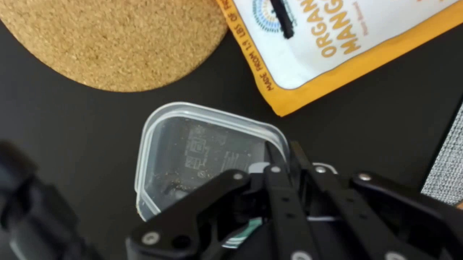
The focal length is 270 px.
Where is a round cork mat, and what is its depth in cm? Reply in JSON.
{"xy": [119, 43], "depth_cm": 19.6}
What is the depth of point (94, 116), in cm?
22.1
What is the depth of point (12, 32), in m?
0.200
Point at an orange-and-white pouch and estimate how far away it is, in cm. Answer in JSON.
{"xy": [325, 46], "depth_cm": 18.4}
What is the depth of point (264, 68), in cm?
19.3
